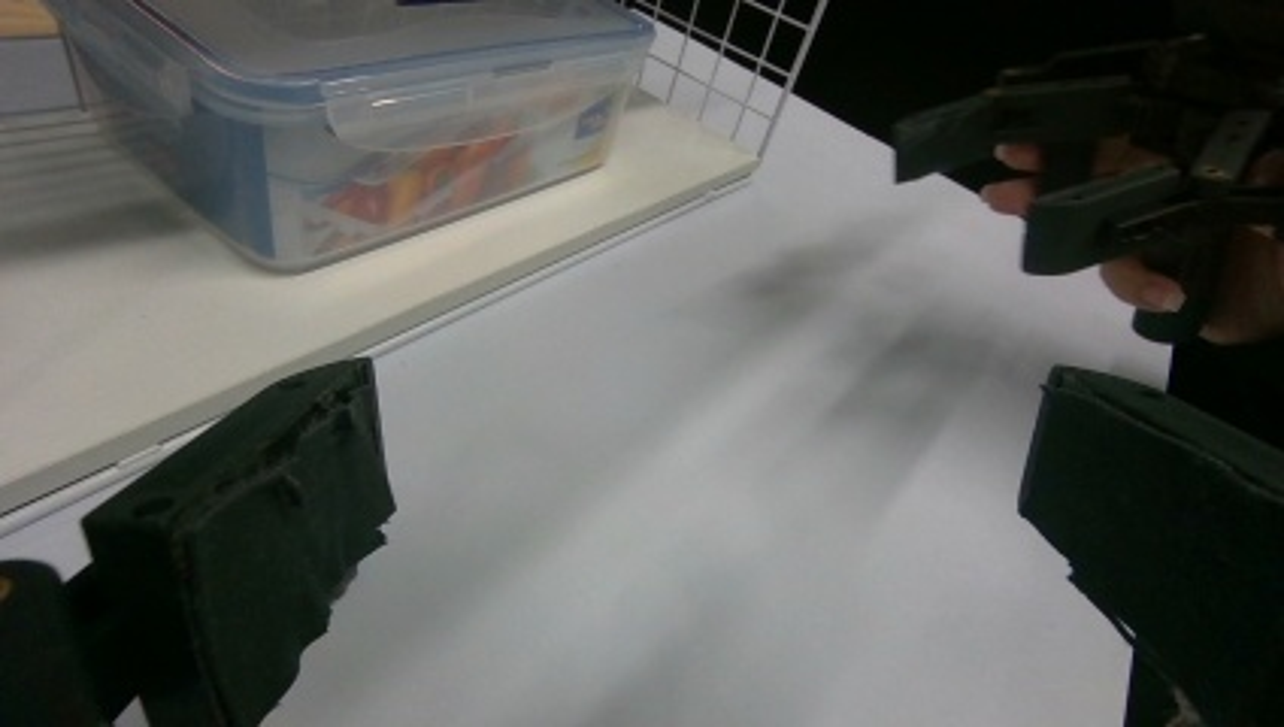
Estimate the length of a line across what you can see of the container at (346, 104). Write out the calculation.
Actual size ≈ 18.8 cm
Edge pixels: (122, 136), (610, 136)
Apparent size = 610 - 122 = 488 px
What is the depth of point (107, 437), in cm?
16.3
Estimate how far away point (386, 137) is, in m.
0.210
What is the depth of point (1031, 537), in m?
0.245
